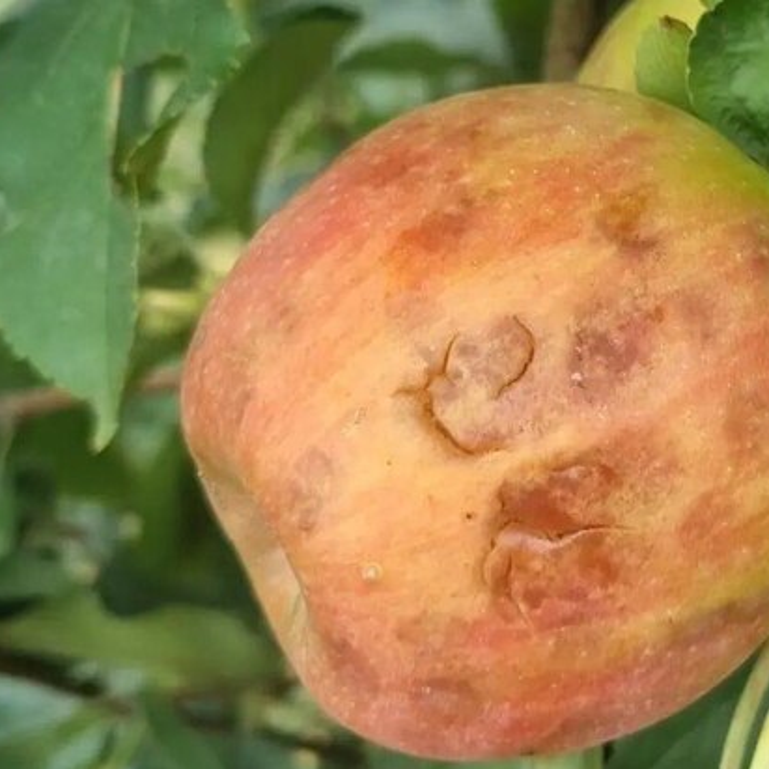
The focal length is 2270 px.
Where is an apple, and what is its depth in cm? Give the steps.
Pixel: (523, 420)
Endpoints: (321, 700), (725, 140)
Size in the image = √((725 − 321)² + (700 − 140)²) = 691 px
Actual size ≈ 7.0 cm
Depth = focal length × actual size / size in the image = 2270 × 7.0 / 691 = 23.0 cm
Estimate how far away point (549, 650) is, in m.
0.23
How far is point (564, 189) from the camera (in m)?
0.23
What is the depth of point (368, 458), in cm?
22.4
